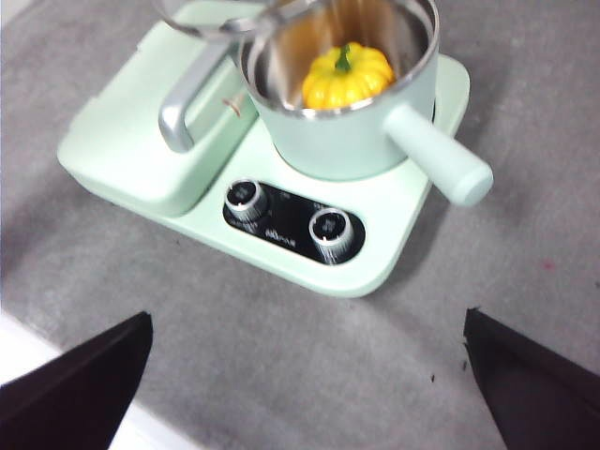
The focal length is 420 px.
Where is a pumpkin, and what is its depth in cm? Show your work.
Location: (348, 77)
Opposite edges: (302, 91), (386, 60)
Size in pixels = sqrt((386 - 302)**2 + (91 - 60)**2) = 90 px
Physical size ~ 7.5 cm
Distance from the camera = focal length * physical size / size in pixels = 420 * 7.5 / 90 = 35.0 cm
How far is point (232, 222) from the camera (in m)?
0.368
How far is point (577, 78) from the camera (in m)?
0.429
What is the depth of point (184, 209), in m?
0.384
